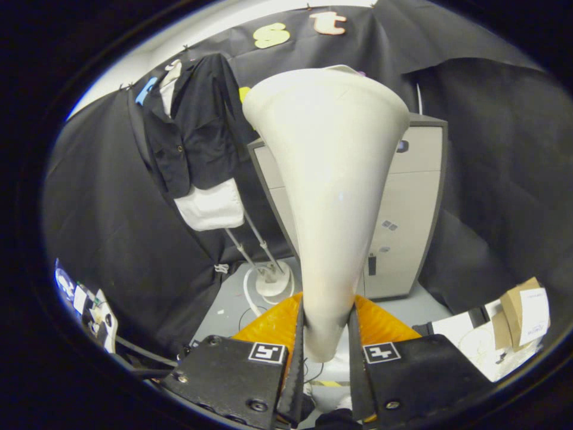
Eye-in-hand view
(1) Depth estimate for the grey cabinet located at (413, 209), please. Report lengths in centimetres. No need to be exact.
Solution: 47cm
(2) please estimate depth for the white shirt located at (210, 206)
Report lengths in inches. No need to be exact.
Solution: 27in
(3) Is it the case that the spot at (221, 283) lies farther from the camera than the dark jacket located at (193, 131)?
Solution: yes
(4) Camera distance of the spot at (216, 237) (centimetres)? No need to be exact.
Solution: 143cm
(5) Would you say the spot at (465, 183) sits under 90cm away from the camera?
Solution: yes
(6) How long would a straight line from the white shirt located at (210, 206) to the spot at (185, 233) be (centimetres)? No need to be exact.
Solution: 91cm
